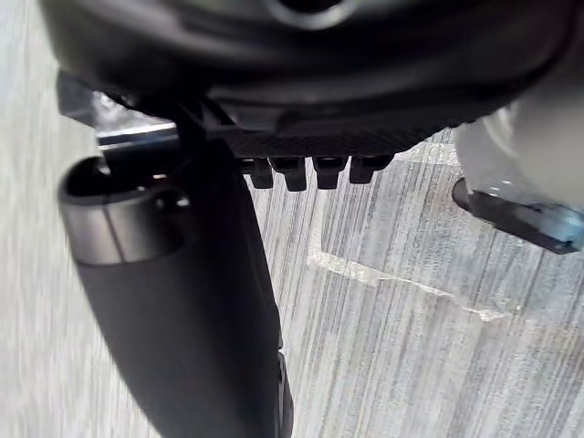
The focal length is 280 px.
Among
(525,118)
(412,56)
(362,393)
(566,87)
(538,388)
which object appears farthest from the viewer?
(362,393)

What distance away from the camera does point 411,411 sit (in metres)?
0.531

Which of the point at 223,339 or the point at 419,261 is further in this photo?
the point at 419,261

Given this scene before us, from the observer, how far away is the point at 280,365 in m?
0.072

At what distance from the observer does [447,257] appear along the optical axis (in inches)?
19.57

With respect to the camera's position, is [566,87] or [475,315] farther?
[475,315]

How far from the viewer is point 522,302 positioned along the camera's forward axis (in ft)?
1.490

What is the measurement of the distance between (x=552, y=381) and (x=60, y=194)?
2.140ft

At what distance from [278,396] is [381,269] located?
20.28 inches

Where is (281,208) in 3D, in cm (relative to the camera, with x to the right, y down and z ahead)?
(-4.2, -3.3, 66.6)

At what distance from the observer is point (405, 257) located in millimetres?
528

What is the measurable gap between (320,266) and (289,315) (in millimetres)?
147

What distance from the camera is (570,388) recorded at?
1.400ft

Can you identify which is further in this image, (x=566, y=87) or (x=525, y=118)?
(x=525, y=118)

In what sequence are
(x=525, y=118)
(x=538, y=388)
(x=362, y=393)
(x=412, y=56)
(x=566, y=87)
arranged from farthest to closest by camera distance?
(x=362, y=393)
(x=538, y=388)
(x=525, y=118)
(x=566, y=87)
(x=412, y=56)

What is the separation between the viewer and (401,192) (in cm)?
53.0

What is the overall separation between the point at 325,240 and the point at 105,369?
1079mm

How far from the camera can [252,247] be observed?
5.8cm

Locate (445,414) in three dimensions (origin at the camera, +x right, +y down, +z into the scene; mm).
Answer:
(271, 355, 507)

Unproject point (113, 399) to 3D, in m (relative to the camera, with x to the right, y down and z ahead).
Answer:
(-0.705, 0.674, 1.039)

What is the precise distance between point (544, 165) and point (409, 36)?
0.116 m

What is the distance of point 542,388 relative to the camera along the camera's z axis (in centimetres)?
44.4

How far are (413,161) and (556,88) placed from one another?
46.9 cm
